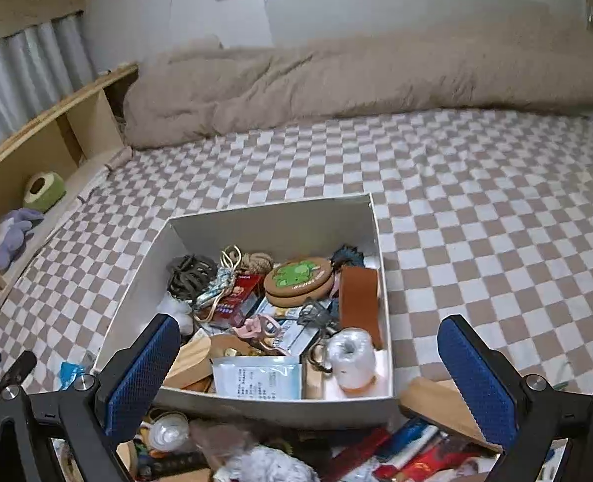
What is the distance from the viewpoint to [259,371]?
288 millimetres

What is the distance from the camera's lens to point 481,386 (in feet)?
0.228

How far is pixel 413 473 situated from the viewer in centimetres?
20.4

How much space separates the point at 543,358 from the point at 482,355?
32.1 centimetres

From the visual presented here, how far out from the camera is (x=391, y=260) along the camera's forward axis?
43.7cm

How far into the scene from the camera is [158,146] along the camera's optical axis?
0.931 metres

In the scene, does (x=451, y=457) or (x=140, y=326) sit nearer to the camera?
(x=451, y=457)

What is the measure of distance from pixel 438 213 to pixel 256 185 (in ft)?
1.243

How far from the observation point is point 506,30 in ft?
2.204

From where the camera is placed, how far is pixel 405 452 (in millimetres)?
225

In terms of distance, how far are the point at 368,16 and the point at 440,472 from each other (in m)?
1.221

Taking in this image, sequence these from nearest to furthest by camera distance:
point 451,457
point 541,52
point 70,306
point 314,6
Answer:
point 451,457
point 70,306
point 541,52
point 314,6

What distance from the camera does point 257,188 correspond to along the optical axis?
2.119ft

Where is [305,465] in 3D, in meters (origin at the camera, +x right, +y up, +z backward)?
(0.006, -0.208, -0.228)

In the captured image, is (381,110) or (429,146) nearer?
(429,146)

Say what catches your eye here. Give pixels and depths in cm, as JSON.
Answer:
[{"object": "fluffy white-grey tuft", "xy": [270, 466], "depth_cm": 22.0}, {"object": "white open box", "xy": [136, 290], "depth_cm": 35.8}, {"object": "checkered sheet", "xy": [531, 234], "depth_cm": 39.5}]

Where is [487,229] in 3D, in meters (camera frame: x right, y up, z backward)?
(0.311, 0.016, -0.431)

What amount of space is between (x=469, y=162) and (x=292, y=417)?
1.945ft
